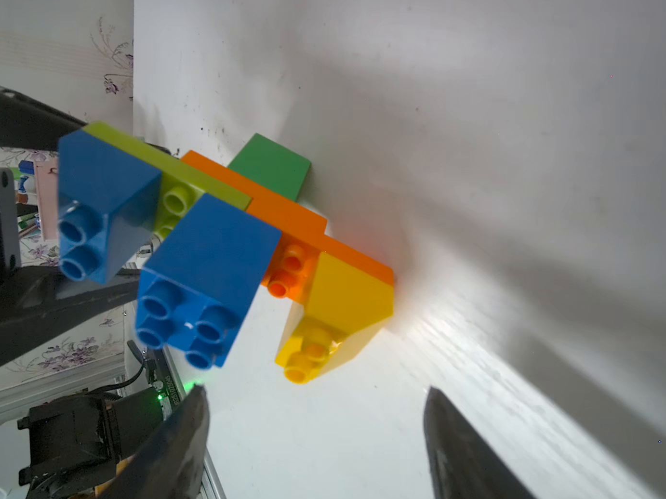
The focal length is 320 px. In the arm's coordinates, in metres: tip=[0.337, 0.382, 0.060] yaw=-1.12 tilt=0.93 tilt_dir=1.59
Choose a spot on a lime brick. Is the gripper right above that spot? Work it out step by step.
Lime brick: pixel (175, 186)
Where the gripper would land: (414, 348)
Gap right in the image ≈ -0.057 m
Gap up in the image ≈ 0.060 m
Image right, in the arm's axes = (cos(yaw), sin(yaw)) = (cos(-1.12), sin(-1.12)) = (0.436, -0.900)
Image up, in the arm's axes = (-sin(yaw), cos(yaw)) = (0.900, 0.436)
Move = gap right × image right + gap up × image up = -0.057 × (0.436, -0.900) + 0.060 × (0.900, 0.436) = (0.029, 0.077) m
Target = tip + move = (0.337, 0.382) + (0.029, 0.077) = (0.366, 0.459) m
Distance to move = √(0.029² + 0.077²) = 0.082 m
Lined up (within 0.02 m)? 0.082 ≥ 0.02, so no
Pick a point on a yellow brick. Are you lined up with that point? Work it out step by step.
Yellow brick: pixel (349, 295)
Where the gripper would land: (414, 348)
Gap right in the image ≈ -0.007 m
Gap up in the image ≈ 0.025 m
Image right, in the arm's axes = (cos(yaw), sin(yaw)) = (cos(-1.12), sin(-1.12)) = (0.436, -0.900)
Image up, in the arm's axes = (-sin(yaw), cos(yaw)) = (0.900, 0.436)
Move = gap right × image right + gap up × image up = -0.007 × (0.436, -0.900) + 0.025 × (0.900, 0.436) = (0.019, 0.017) m
Target = tip + move = (0.337, 0.382) + (0.019, 0.017) = (0.356, 0.399) m
Distance to move = √(0.019² + 0.017²) = 0.025 m
Lined up (within 0.02 m)? 0.025 ≥ 0.02, so no
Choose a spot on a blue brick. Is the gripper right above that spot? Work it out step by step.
Blue brick: pixel (105, 200)
Where the gripper would land: (414, 348)
Gap right in the image ≈ -0.052 m
Gap up in the image ≈ 0.055 m
Image right, in the arm's axes = (cos(yaw), sin(yaw)) = (cos(-1.12), sin(-1.12)) = (0.436, -0.900)
Image up, in the arm's axes = (-sin(yaw), cos(yaw)) = (0.900, 0.436)
Move = gap right × image right + gap up × image up = -0.052 × (0.436, -0.900) + 0.055 × (0.900, 0.436) = (0.027, 0.071) m
Target = tip + move = (0.337, 0.382) + (0.027, 0.071) = (0.364, 0.453) m
Distance to move = √(0.027² + 0.071²) = 0.076 m
Lined up (within 0.02 m)? 0.076 ≥ 0.02, so no
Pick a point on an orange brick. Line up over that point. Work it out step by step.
Orange brick: pixel (284, 215)
Where the gripper would land: (414, 348)
Gap right in the image ≈ -0.034 m
Gap up in the image ≈ 0.050 m
Image right, in the arm's axes = (cos(yaw), sin(yaw)) = (cos(-1.12), sin(-1.12)) = (0.436, -0.900)
Image up, in the arm's axes = (-sin(yaw), cos(yaw)) = (0.900, 0.436)
Move = gap right × image right + gap up × image up = -0.034 × (0.436, -0.900) + 0.050 × (0.900, 0.436) = (0.030, 0.052) m
Target = tip + move = (0.337, 0.382) + (0.030, 0.052) = (0.367, 0.434) m
Distance to move = √(0.030² + 0.052²) = 0.060 m
Lined up before moving (within 0.02 m)? 0.060 ≥ 0.02, so no
